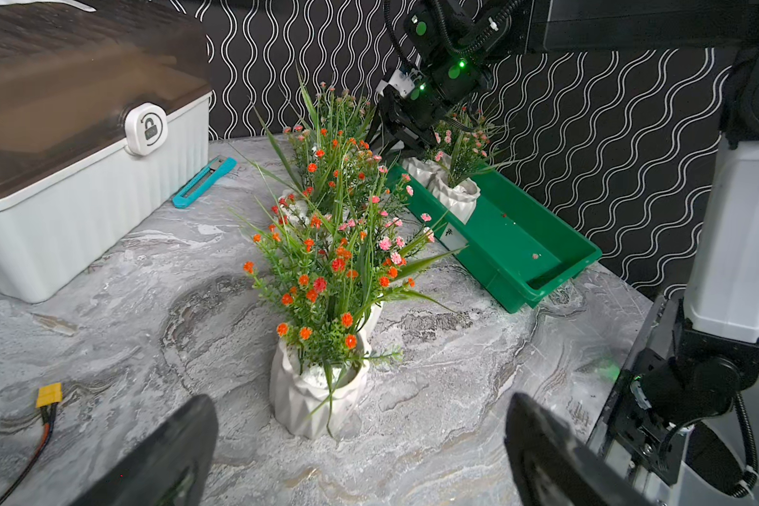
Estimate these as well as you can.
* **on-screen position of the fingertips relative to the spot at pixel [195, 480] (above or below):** above
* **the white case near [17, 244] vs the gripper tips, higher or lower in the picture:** higher
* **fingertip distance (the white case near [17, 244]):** 14 inches
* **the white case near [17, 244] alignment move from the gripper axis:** left by 12 inches and down by 2 inches
